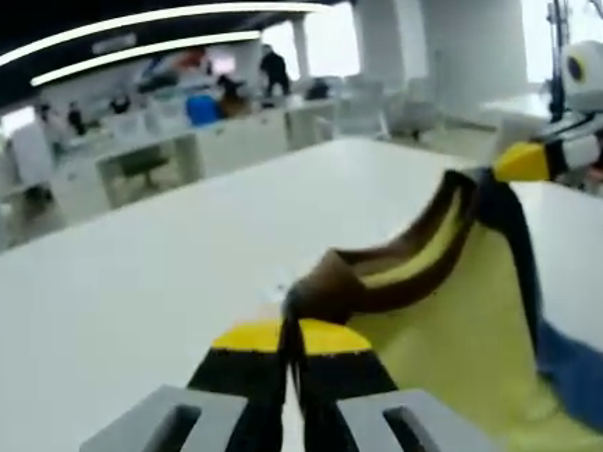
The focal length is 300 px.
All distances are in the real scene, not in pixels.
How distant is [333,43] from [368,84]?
4659 millimetres

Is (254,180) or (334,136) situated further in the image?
(334,136)

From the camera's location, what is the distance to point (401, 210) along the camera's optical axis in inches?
23.02

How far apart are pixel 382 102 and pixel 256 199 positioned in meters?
2.004

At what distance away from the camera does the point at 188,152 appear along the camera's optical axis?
2336mm

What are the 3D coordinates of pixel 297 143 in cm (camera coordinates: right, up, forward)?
(-4.7, 99.6, 351.0)

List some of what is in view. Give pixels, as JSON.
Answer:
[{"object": "garment", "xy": [460, 344]}]

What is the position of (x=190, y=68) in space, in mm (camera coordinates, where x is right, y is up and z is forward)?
(-2789, 3898, 6293)

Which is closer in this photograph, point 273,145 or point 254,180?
point 254,180

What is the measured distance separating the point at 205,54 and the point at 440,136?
19.350 feet

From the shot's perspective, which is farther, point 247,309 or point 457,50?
point 457,50

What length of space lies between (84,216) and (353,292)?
222.2 cm

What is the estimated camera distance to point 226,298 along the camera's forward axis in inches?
16.16

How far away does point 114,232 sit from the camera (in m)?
0.615

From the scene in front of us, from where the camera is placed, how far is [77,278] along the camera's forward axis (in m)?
0.454

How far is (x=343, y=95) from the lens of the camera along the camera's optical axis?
210.5 cm

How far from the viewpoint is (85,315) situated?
371 millimetres

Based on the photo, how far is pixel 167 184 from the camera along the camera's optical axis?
2.992 meters
